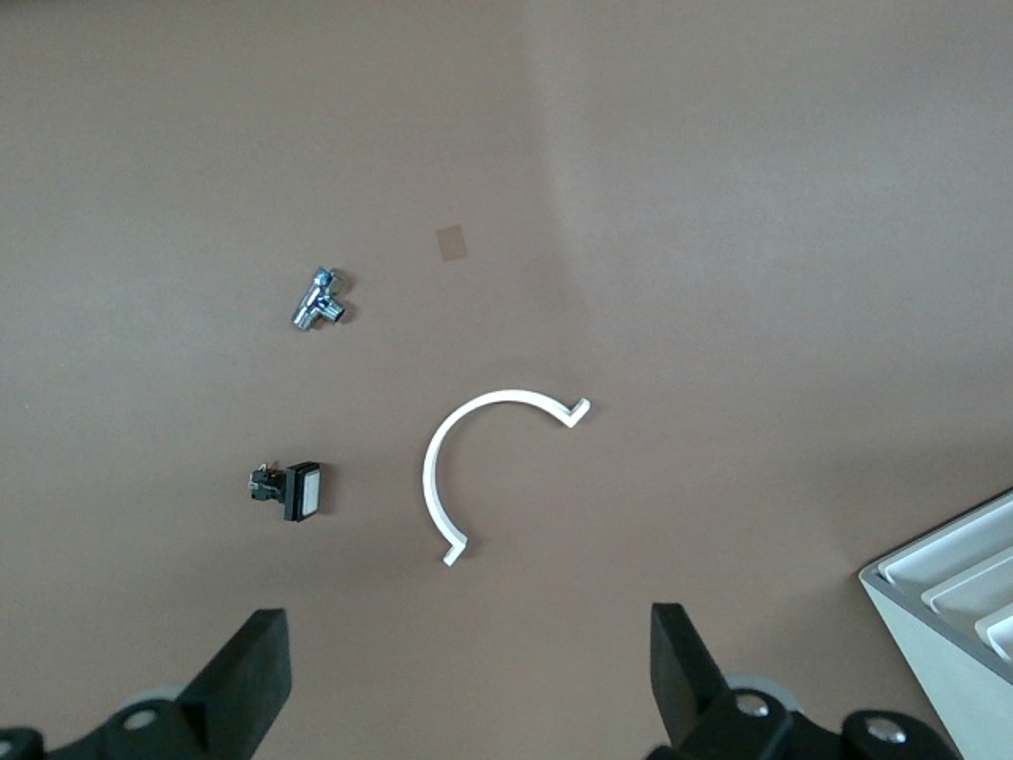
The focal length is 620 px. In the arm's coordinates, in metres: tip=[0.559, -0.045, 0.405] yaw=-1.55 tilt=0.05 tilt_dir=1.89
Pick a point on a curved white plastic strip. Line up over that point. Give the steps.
Curved white plastic strip: at (500, 396)
Spot straight below the gripper: (520, 408)
Offset right in the image ≈ -0.018 m
Offset up in the image ≈ 0.012 m
Image right, in the arm's axes = (cos(yaw), sin(yaw)) = (cos(-1.55), sin(-1.55)) = (0.021, -1.000)
Image up, in the arm's axes = (-sin(yaw), cos(yaw)) = (1.000, 0.021)
Move = offset right · image right + offset up · image up = -0.018 · (0.021, -1.000) + 0.012 · (1.000, 0.021) = (0.012, 0.018) m
Goal = tip + move = (0.559, -0.045) + (0.012, 0.018) = (0.571, -0.027) m
Length of the move = √(0.012² + 0.018²) = 0.022 m
Lined up already (within 0.02 m)? 0.022 ≥ 0.02, so no
